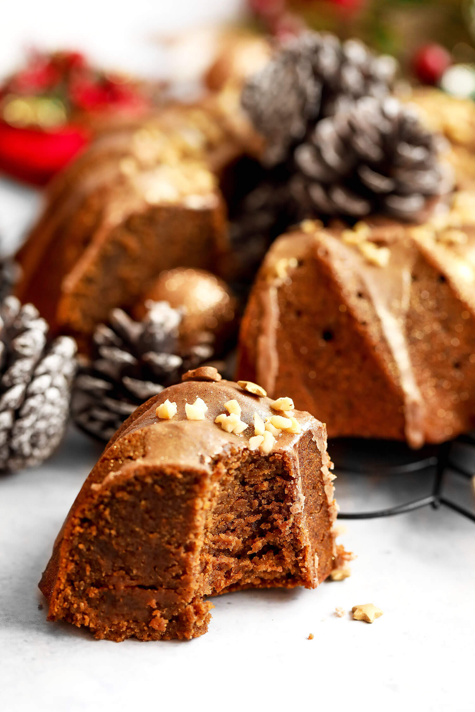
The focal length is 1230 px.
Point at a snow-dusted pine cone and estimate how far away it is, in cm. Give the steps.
Position in the image: (368, 162)
Edges: (294, 172), (436, 154)
Apparent size = √((436 - 294)² + (172 - 154)²) = 143 px
Real size ≈ 5.9 cm
Depth = focal length · real size / apparent size = 1230 · 5.9 / 143 = 50.7 cm
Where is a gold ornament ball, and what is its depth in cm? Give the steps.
Position in the image: (195, 304)
Edges: (154, 283), (236, 325)
Apparent size = √((236 - 154)² + (325 - 283)²) = 92 px
Real size ≈ 3.8 cm
Depth = focal length · real size / apparent size = 1230 · 3.8 / 92 = 50.8 cm
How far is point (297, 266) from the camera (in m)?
0.460
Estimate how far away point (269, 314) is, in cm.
45.1
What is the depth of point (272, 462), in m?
0.382
